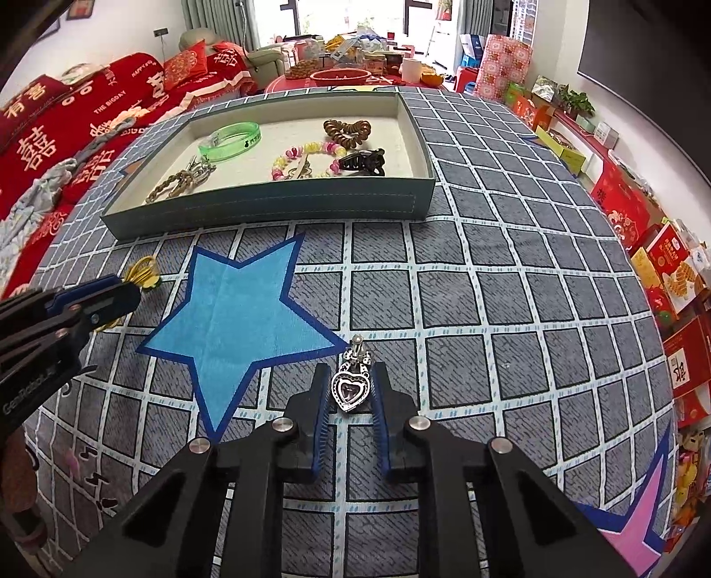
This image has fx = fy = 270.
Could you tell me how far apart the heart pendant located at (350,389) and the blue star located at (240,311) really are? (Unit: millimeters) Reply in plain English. ~77 mm
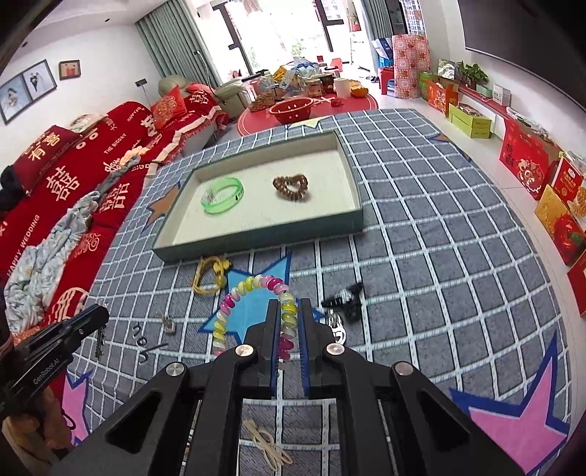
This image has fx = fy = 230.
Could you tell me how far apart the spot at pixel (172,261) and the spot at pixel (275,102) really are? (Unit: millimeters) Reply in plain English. ~1166 mm
